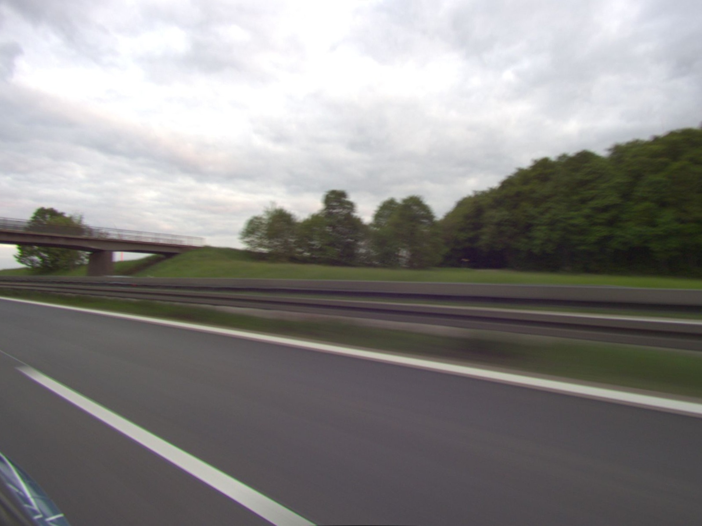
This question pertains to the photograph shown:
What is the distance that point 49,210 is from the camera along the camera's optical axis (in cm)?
7999

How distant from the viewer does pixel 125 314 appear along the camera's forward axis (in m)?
14.9

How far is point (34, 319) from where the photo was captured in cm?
1409

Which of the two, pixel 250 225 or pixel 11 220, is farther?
pixel 250 225

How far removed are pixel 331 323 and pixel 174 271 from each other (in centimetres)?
4654

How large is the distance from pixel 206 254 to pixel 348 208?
84.6 ft

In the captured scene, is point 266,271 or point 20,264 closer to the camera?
point 266,271

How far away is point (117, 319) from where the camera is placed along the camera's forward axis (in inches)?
532

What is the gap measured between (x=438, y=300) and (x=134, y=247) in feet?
184

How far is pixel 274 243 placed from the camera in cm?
6521

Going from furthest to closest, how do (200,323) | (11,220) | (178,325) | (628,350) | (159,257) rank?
(159,257) → (11,220) → (200,323) → (178,325) → (628,350)

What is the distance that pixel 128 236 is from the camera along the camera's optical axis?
185 ft

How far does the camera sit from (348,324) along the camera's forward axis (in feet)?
35.5

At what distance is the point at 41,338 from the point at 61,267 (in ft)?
237

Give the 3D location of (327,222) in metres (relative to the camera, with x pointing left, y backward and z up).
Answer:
(4.02, -75.18, 6.73)

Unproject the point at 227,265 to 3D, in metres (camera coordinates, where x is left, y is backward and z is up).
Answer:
(15.14, -54.57, -0.29)

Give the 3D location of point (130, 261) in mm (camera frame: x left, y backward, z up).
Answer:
(32997, -67006, 162)

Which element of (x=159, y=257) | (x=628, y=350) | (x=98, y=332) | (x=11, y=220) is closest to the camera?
(x=628, y=350)

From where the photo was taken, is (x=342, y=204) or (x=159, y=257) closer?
(x=159, y=257)

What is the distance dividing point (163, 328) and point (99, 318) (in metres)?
4.12

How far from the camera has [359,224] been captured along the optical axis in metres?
80.0

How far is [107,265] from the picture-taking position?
5448 centimetres

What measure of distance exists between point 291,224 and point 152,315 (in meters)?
53.1
